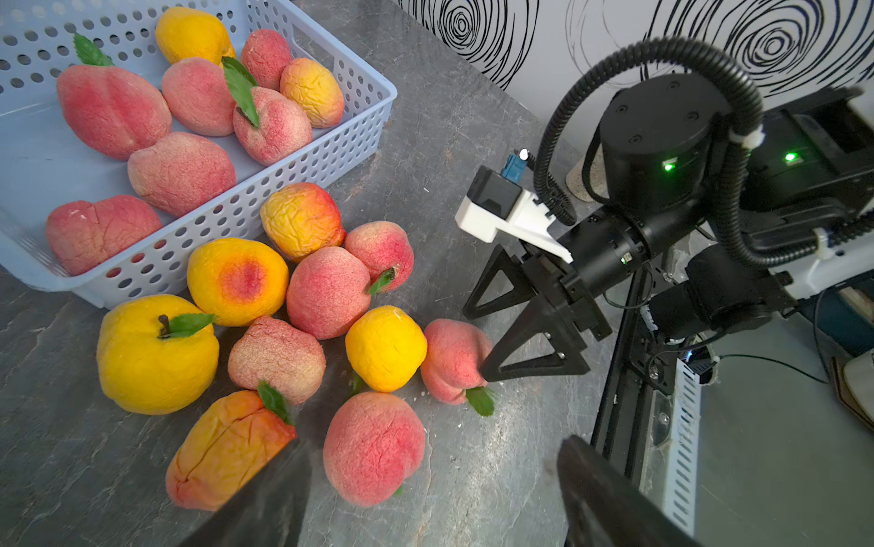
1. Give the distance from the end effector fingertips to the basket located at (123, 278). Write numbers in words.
twenty-four centimetres
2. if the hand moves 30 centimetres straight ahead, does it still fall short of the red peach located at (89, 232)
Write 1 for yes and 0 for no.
0
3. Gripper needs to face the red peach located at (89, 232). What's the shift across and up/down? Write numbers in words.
left: twenty-four centimetres, up: two centimetres
